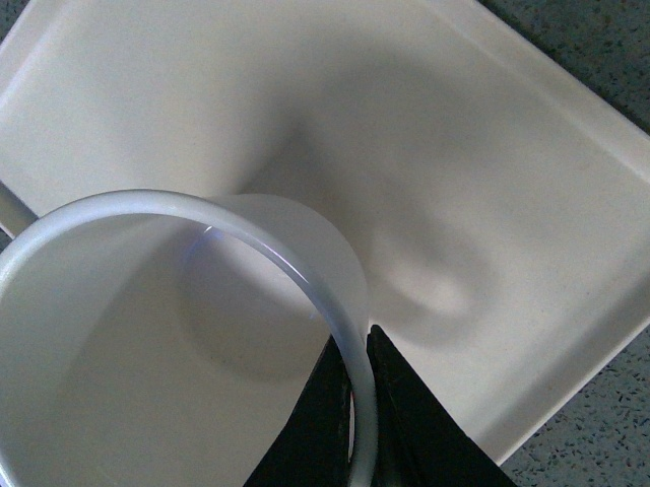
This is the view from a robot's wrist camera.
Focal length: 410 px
Tell me the distance between the camera and the point at (17, 172). No need to be exact. Don't use digits. Twenty-one centimetres
What is the distance between the camera and the point at (519, 402)? No need to be exact. Don't use digits. Seventeen centimetres
what is distance between the point at (483, 168) and the point at (105, 350)
No need to be exact. Don't use digits. Sixteen centimetres
What is the distance between the point at (17, 172) and the point at (1, 284), measured point to point? No need to be exact. Don't use digits. Sixteen centimetres
Compared to the point at (1, 284), how much farther from the lens is the point at (590, 236)? No need to be exact. Don't use digits. Eight centimetres
depth from camera for the point at (483, 168)
No need to be exact. Don't use digits. Seventeen centimetres
Estimate the distance between the camera and the point at (208, 166). No need to be exact. Don't use digits. Nineteen centimetres
